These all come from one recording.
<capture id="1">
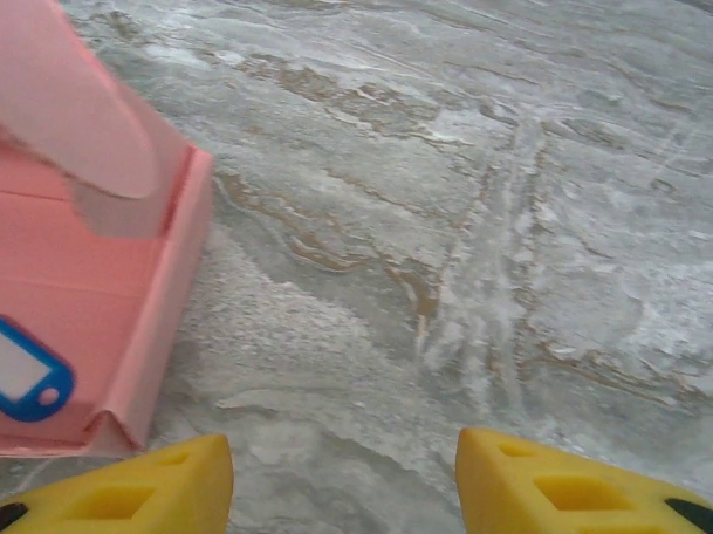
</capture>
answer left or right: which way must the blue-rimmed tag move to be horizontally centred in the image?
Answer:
right
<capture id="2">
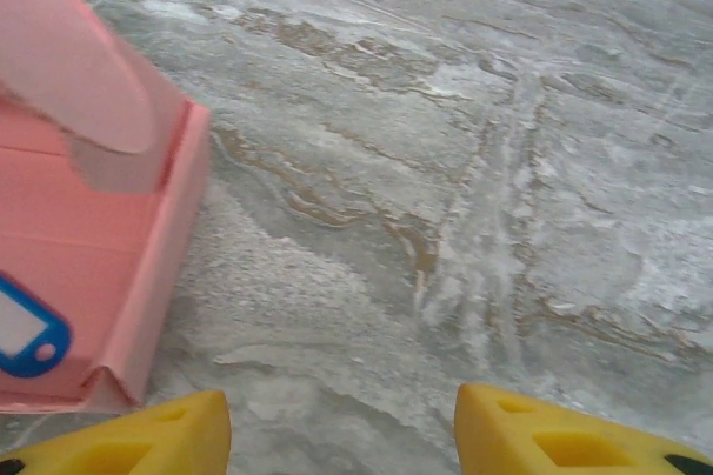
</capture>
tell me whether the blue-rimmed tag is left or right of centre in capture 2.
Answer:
left
